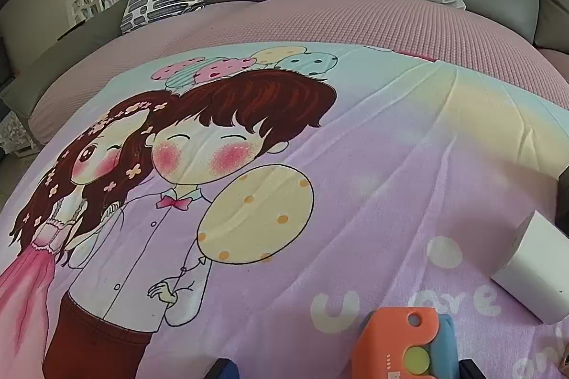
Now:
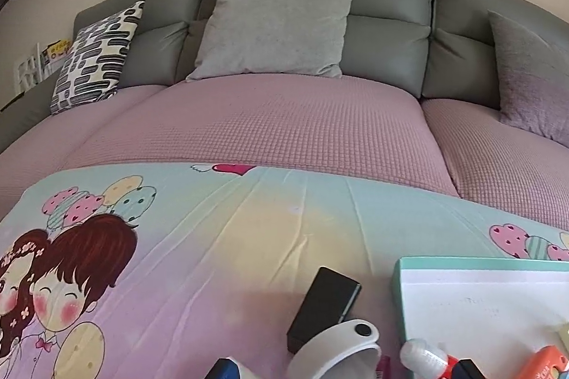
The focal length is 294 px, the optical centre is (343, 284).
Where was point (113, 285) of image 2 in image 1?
[316, 125]
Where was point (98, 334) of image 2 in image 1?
[299, 178]
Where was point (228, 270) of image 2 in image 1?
[473, 135]
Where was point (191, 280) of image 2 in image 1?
[434, 134]
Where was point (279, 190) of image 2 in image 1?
[482, 83]
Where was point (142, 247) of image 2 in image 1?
[345, 97]
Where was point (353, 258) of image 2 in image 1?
out of view
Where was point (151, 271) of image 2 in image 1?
[372, 118]
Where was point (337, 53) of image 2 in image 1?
out of view
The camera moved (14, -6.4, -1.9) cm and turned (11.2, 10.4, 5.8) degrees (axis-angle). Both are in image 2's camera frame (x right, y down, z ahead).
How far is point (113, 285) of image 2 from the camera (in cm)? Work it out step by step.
Same point in image 1: (316, 125)
Lens distortion: too large to triangulate
Depth ≈ 19.8 cm
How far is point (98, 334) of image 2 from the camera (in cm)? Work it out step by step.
Same point in image 1: (299, 178)
Lens distortion: too large to triangulate
Depth ≈ 17.3 cm
